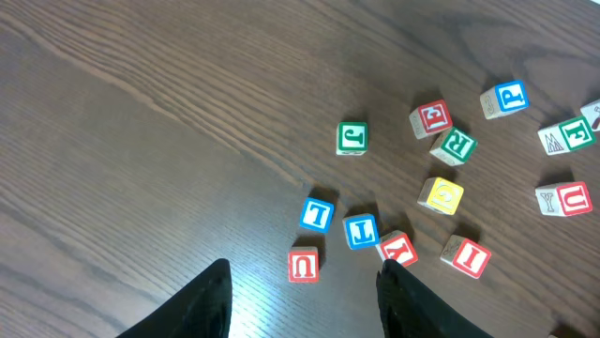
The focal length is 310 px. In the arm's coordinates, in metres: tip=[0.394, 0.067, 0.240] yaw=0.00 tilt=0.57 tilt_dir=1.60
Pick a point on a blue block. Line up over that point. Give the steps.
Blue block: pixel (317, 211)
Where the gripper would land: (303, 227)
Error right in the image ≈ 0.013 m
Error up in the image ≈ 0.016 m
Image right, in the arm's axes = (cos(yaw), sin(yaw)) = (cos(0.00), sin(0.00)) = (1.000, 0.000)
Image up, in the arm's axes = (-sin(yaw), cos(yaw)) = (0.000, 1.000)
Move = error right · image right + error up · image up = 0.013 · (1.000, 0.000) + 0.016 · (0.000, 1.000) = (0.013, 0.016) m
New position = tip + move = (0.394, 0.067) + (0.013, 0.016) = (0.407, 0.083) m
Length of the move = √(0.013² + 0.016²) = 0.021 m
Already lined up (within 0.02 m)? 0.021 ≥ 0.02, so no
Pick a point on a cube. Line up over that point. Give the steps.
Cube: pixel (441, 196)
Where the gripper would land: (303, 227)
Error right in the image ≈ 0.139 m
Error up in the image ≈ 0.033 m
Image right, in the arm's axes = (cos(yaw), sin(yaw)) = (cos(0.00), sin(0.00)) = (1.000, 0.000)
Image up, in the arm's axes = (-sin(yaw), cos(yaw)) = (0.000, 1.000)
Move = error right · image right + error up · image up = 0.139 · (1.000, 0.000) + 0.033 · (0.000, 1.000) = (0.139, 0.033) m
New position = tip + move = (0.394, 0.067) + (0.139, 0.033) = (0.533, 0.100) m
Length of the move = √(0.139² + 0.033²) = 0.143 m
Already lined up (within 0.02 m)? 0.143 ≥ 0.02, so no
